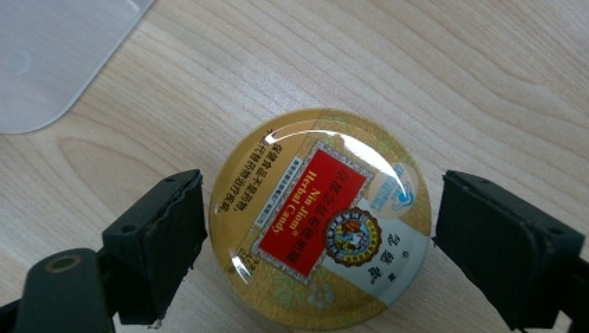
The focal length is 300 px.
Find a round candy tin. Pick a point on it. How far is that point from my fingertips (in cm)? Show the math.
Where the fingertips would meet: at (317, 183), depth ≈ 11.2 cm
Round candy tin: at (320, 219), depth ≈ 8.2 cm
Forward = object depth - fingertip depth = 8.2 - 11.2 = -3.0 cm
Right of the fingertips ≈ -0.2 cm
Down from the fingertips ≈ 0.8 cm
Total distance = √(forward² + right² + down²) = √((-3.0)² + (-0.2)² + 0.8²) = 3.1 cm
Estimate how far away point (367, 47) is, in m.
0.12
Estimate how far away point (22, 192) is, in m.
0.12
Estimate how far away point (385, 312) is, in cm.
11.6
